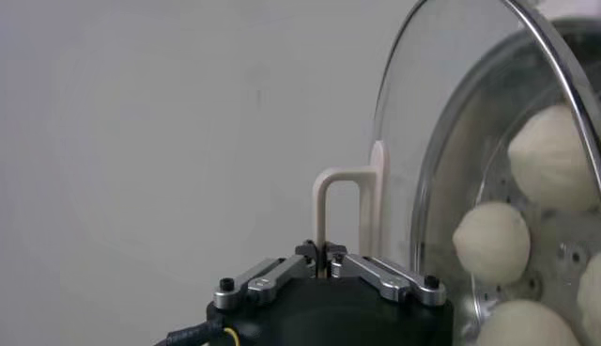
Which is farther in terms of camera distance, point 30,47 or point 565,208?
point 30,47

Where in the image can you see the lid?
[451, 141]

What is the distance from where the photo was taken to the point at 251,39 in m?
0.527

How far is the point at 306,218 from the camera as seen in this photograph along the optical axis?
0.545 meters

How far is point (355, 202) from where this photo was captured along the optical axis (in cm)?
54.2

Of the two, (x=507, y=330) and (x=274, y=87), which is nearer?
(x=507, y=330)

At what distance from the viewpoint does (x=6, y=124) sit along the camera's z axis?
1.763 ft

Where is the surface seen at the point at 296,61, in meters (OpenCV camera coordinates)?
(-0.012, -0.196, 0.528)

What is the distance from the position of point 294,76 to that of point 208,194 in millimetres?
254

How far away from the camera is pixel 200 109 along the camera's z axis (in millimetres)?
536

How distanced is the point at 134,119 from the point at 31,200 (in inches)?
9.44

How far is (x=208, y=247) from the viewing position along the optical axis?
21.74 inches

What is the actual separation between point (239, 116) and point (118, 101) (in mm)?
215

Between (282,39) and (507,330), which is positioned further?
(282,39)

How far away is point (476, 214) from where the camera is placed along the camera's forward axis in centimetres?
29.9

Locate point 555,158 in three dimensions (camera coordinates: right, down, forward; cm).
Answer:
(16.9, -1.2, 20.5)

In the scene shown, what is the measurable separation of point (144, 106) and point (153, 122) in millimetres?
32

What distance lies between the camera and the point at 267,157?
539 millimetres
